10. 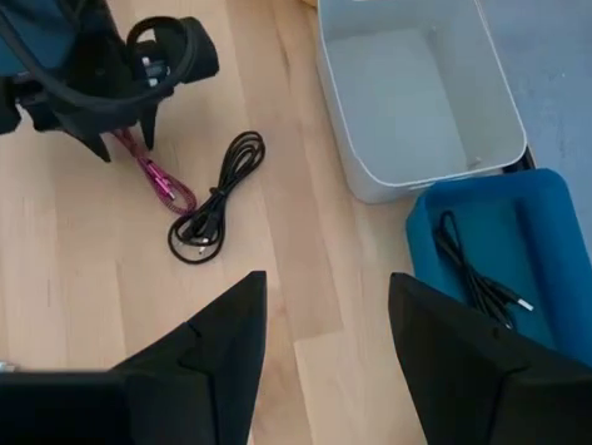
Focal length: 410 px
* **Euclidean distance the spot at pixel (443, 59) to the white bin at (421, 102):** 1.9 inches
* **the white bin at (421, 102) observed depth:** 16.2 inches
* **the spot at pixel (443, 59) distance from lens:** 16.1 inches
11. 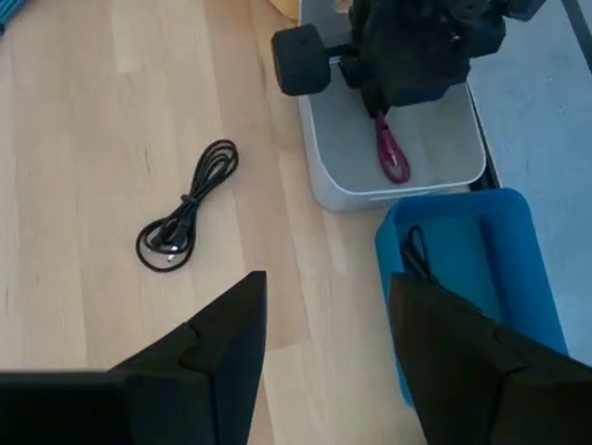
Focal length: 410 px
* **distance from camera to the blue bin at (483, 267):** 15.7 inches
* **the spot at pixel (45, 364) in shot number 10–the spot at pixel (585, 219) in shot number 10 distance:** 58.7 inches
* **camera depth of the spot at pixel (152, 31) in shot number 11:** 16.1 inches
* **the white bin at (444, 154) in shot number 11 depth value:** 15.5 inches
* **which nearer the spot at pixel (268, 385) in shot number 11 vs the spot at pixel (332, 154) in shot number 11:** the spot at pixel (268, 385) in shot number 11
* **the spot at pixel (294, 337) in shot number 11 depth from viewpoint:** 14.1 inches
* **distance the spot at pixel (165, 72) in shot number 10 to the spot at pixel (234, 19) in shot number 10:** 6.0 inches
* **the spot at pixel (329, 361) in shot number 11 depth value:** 14.1 inches
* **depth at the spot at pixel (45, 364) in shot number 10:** 13.2 inches
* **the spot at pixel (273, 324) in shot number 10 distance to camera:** 14.0 inches
